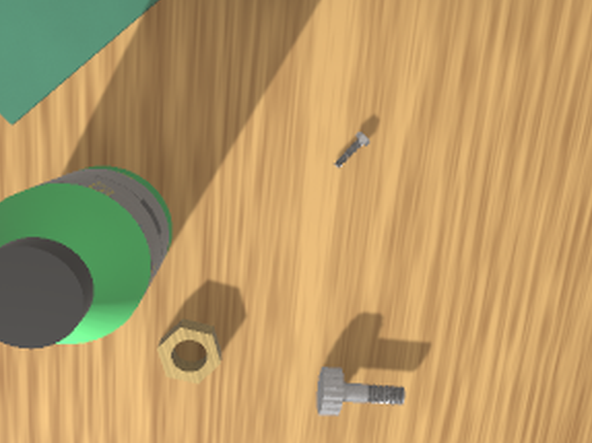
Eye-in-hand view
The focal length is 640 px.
What is the depth value of the bolt at (353,149)? (in centimeters) Return JSON.
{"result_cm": 30.4}

Is the bottle at (67,258) nearer the camera than the nut at (190,367), or is it the reverse? Return JSON.
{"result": "bottle"}

Please determine whether pixel (112,211) is closer to the camera than pixel (349,297). Return JSON.
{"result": true}

What is the distance between the camera and pixel (258,21)? (in centimeters) Return JSON.
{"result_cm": 29.7}

Given pixel (44,248) and pixel (126,64), return the one closer to the camera. Return JSON.
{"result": "pixel (44,248)"}

For this image, determine the depth of pixel (421,42). (in centimeters) Return JSON.
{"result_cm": 30.3}

